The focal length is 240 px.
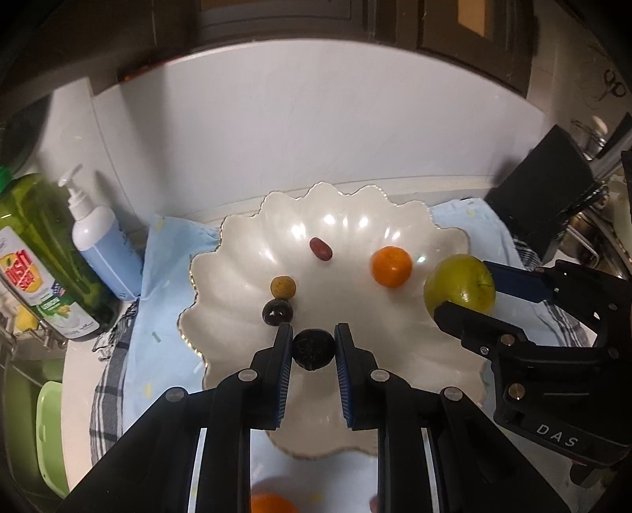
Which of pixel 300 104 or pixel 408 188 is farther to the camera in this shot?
pixel 408 188

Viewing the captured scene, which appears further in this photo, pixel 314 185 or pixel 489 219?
pixel 489 219

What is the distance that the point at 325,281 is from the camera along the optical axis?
0.874ft

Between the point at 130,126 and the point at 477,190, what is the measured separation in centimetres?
53.1

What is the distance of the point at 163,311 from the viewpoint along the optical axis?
9.52 inches

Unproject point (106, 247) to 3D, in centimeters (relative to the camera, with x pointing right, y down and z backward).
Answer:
(-21.5, -2.2, -18.5)

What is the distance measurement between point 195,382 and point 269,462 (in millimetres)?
100

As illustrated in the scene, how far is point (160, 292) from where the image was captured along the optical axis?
25.6cm

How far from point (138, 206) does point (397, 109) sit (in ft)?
1.109

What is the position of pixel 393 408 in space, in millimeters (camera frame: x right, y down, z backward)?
(24, 42, -61)

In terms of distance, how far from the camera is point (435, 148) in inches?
11.56

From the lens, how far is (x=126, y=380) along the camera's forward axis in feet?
0.584

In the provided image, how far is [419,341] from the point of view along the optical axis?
0.690ft

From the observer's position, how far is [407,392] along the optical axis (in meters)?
0.068

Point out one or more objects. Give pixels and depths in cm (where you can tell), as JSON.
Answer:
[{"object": "white scalloped bowl", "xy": [245, 253], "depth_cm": 25.2}, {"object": "black knife block", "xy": [553, 190]}, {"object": "green dish-soap bottle", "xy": [36, 257]}, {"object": "red grape", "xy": [321, 249], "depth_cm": 27.9}, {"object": "cloth", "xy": [166, 257], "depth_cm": 25.7}, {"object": "green apple", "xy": [460, 285], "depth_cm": 11.6}]

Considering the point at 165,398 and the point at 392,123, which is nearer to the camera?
the point at 165,398

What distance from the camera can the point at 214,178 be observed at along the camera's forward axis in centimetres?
24.8

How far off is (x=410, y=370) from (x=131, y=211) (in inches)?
13.96
